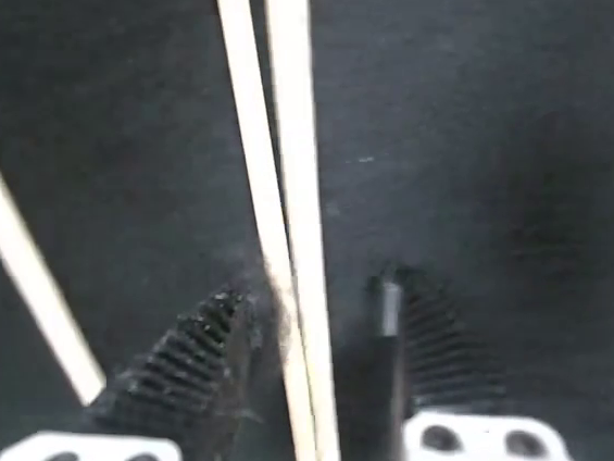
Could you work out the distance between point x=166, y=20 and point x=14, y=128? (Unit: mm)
Point x=166, y=20 and point x=14, y=128 sit about 40 millimeters from each other.
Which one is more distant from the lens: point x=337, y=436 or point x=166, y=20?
When point x=337, y=436 and point x=166, y=20 are compared by camera distance, the farther is point x=337, y=436.
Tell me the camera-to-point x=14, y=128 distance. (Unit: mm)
Point x=14, y=128 sits 105 millimeters from the camera.
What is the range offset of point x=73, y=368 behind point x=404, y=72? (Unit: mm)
Taking point x=404, y=72 as the reference, point x=73, y=368 is farther away by 21 millimeters.
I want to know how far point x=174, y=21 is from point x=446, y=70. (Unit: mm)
Measured in 3D, the distance from point x=174, y=21 to point x=446, y=70 is 57 millimeters.
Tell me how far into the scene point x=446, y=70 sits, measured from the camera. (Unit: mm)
The depth of point x=446, y=70 is 103 millimeters.
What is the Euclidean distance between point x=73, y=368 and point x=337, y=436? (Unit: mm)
The distance of point x=73, y=368 from point x=337, y=436 is about 71 millimeters.
